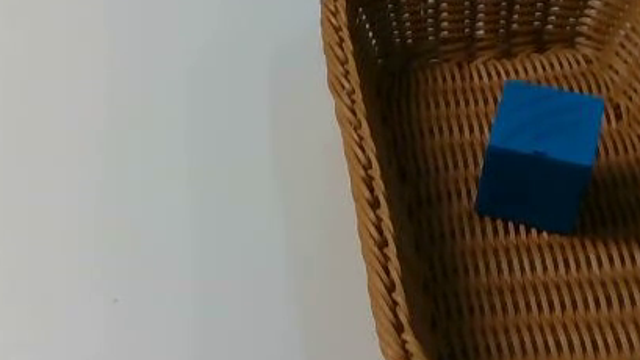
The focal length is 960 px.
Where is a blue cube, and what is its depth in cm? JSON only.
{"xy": [545, 133], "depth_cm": 47.0}
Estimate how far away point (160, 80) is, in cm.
60.3
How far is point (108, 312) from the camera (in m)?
0.488
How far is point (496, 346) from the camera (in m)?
0.456
